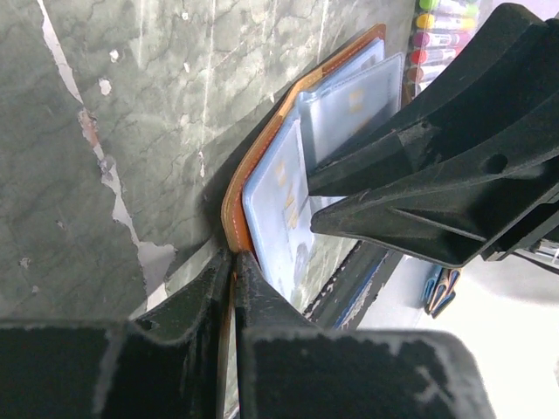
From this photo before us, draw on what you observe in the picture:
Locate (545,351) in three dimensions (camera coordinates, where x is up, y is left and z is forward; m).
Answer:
(-0.342, -0.638, 0.949)

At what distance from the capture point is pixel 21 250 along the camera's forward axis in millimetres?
93

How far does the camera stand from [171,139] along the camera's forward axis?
12.6cm

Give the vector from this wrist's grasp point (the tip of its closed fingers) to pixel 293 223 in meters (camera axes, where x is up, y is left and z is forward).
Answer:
(0.012, -0.024, 0.041)

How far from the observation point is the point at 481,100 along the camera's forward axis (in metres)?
0.18

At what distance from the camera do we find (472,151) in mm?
159

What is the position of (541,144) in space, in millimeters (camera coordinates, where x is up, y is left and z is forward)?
(24, -95, 143)

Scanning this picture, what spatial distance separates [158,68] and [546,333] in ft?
3.84

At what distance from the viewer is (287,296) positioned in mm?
198

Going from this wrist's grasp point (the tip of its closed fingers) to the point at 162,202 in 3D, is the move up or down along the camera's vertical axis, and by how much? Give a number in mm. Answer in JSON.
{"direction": "up", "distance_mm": 21}

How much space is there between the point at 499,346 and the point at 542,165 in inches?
39.02

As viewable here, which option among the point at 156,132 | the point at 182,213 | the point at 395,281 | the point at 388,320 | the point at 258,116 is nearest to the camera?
the point at 156,132

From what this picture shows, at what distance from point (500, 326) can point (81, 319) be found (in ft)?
3.71

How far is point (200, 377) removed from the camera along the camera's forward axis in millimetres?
60

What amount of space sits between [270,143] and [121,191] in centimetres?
6.8

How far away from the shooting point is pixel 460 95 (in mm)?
176

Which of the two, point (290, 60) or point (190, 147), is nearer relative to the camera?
point (190, 147)

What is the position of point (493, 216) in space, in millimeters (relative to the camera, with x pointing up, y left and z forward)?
(-3, -97, 178)

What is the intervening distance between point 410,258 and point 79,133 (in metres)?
0.52

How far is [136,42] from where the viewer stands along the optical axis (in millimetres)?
105

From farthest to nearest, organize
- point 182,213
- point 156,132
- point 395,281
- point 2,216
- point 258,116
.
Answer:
point 395,281 → point 258,116 → point 182,213 → point 156,132 → point 2,216

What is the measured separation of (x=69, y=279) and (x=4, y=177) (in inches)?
1.44

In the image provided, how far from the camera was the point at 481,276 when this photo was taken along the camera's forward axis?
1084 mm

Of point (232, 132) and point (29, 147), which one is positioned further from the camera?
point (232, 132)

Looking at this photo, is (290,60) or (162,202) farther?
(290,60)

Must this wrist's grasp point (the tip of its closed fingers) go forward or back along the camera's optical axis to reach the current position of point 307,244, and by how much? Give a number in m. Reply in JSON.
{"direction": "forward", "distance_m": 0.067}

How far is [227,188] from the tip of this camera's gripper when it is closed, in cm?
2.9
